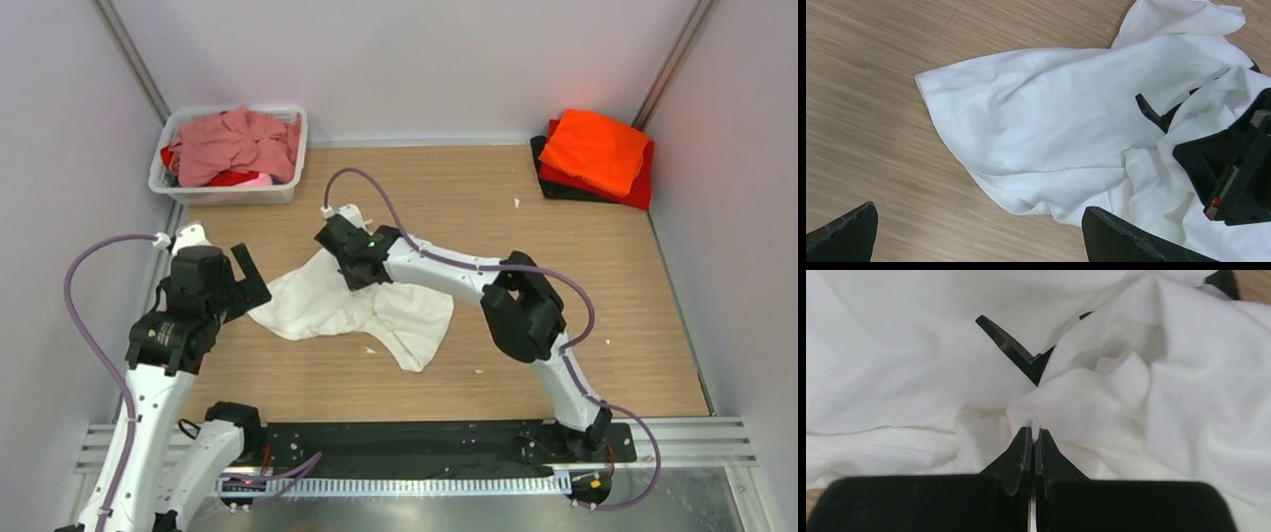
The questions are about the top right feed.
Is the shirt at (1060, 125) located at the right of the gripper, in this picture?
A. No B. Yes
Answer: B.
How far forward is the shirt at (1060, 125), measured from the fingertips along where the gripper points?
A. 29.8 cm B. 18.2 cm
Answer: B.
